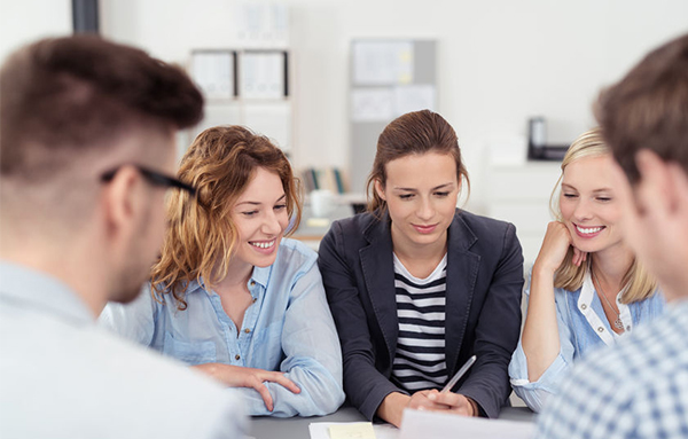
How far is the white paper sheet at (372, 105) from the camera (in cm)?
548.8
